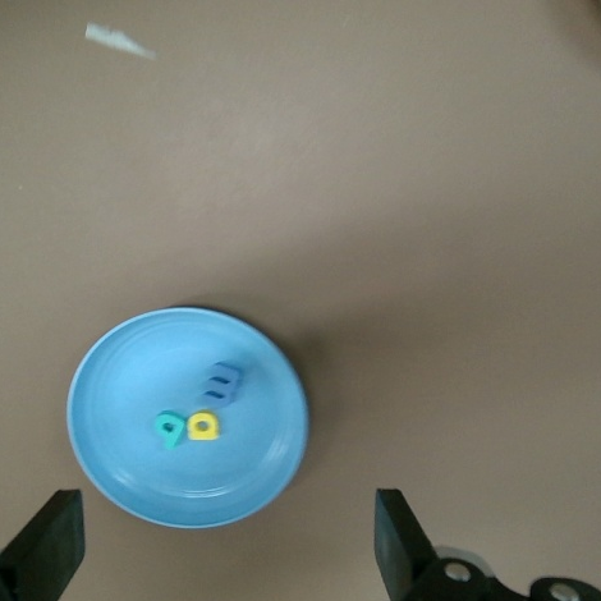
(1) width of the blue plate, in centimeters?
Solution: 19.6 cm
(2) Please report the distance between the lens and the blue plate. Answer in centimeters.
Solution: 41.7 cm
